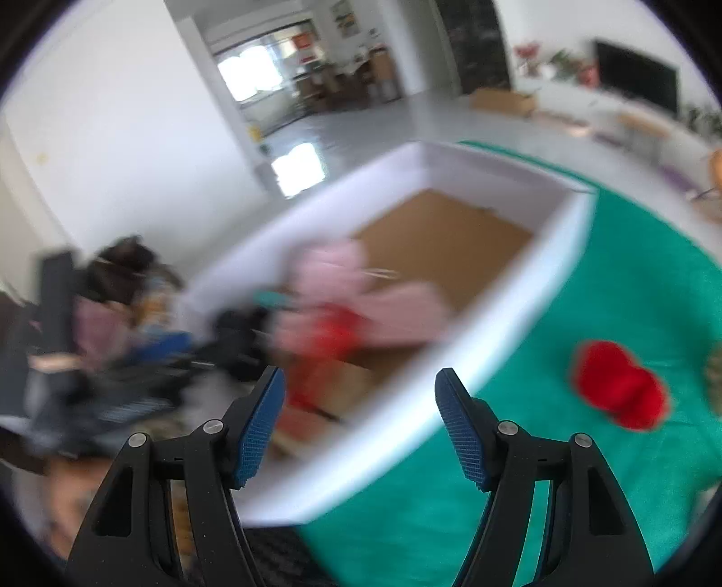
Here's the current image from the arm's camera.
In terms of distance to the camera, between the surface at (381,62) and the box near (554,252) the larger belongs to the surface at (381,62).
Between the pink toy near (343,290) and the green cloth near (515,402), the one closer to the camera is the green cloth.
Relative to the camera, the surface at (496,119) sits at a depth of 1.996 meters.
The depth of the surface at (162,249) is 1.554 meters.
